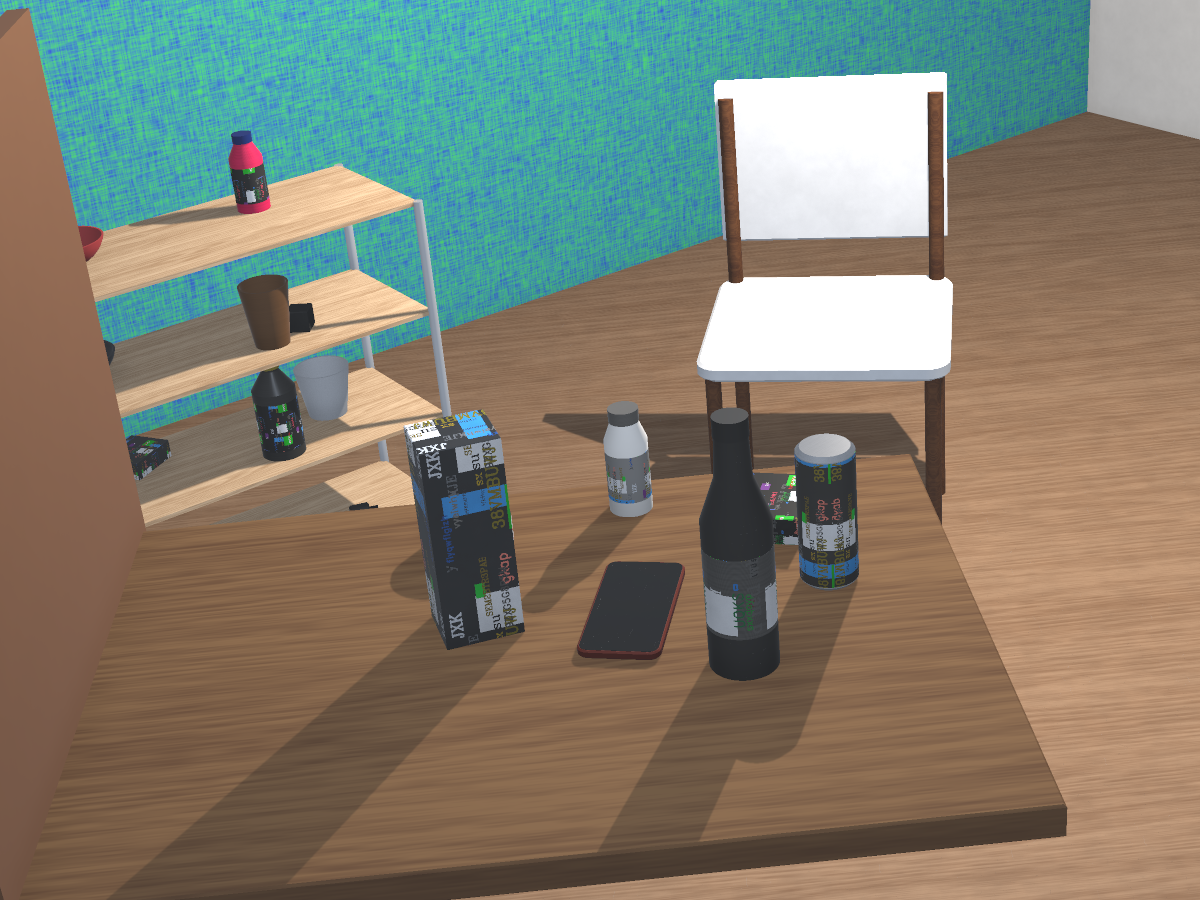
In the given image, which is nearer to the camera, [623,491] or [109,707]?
[109,707]

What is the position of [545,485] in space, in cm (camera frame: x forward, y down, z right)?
(392.7, 7.4, -11.4)

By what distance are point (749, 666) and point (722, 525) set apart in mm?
133

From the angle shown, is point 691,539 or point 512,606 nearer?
point 512,606

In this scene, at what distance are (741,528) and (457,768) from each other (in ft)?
0.968

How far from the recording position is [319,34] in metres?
4.258

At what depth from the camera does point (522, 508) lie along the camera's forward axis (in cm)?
186.8

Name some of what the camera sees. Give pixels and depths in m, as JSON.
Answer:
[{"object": "bottle", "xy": [627, 461], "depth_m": 1.805}]

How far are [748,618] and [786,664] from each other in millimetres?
70

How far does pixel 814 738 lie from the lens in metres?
1.485

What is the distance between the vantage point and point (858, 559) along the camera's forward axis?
66.35 inches

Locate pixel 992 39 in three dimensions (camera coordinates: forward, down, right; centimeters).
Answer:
(549.2, -119.7, 114.5)

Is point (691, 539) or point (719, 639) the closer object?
point (719, 639)

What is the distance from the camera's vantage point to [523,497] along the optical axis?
188.8cm

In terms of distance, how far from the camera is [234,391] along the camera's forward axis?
14.545 ft

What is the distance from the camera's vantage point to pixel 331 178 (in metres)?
2.981

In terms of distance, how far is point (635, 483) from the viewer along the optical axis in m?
1.817

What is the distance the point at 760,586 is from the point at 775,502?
10.14 inches
